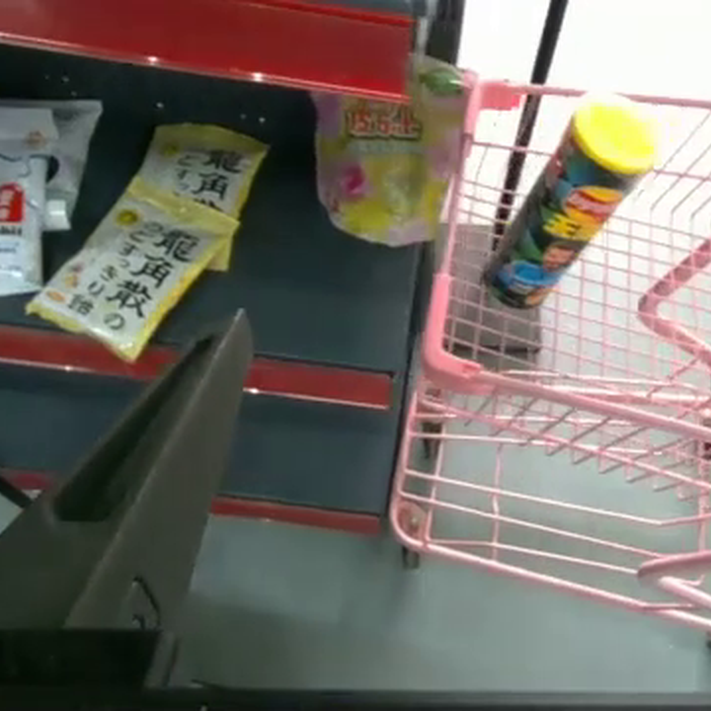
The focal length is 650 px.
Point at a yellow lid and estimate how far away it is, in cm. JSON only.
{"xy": [613, 127], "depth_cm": 44.7}
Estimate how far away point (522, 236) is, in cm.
54.0
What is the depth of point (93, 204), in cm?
72.5
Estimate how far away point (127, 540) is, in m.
0.073
